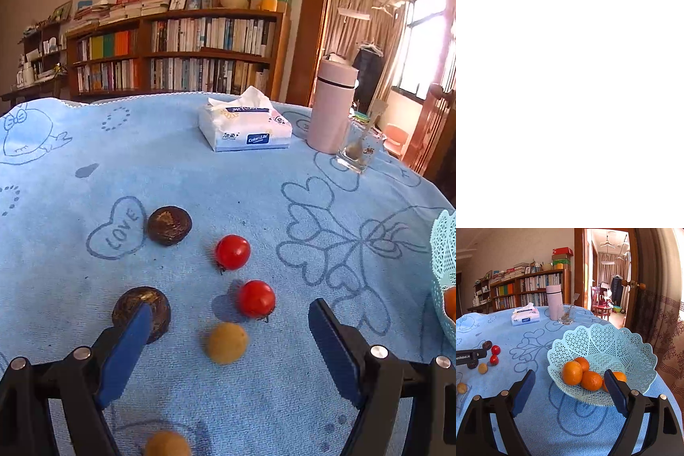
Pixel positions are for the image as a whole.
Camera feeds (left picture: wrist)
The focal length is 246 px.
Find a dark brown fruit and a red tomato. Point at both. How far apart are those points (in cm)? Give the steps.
Dark brown fruit: at (169, 226), depth ≈ 20.0 cm
Red tomato: at (257, 298), depth ≈ 16.3 cm
Offset in the image plane ≈ 8.6 cm
Depth offset = 20.0 − 16.3 = 3.7 cm
Straight-line distance = √(offset in the image plane² + depth offset²) = √(8.6² + 3.7²) = 9.4 cm
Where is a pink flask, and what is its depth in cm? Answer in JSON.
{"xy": [332, 110], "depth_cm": 32.4}
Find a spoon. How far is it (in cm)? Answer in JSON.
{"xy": [354, 154], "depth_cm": 34.8}
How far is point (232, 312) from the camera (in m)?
0.175
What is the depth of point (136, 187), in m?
0.256
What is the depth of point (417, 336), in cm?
16.4
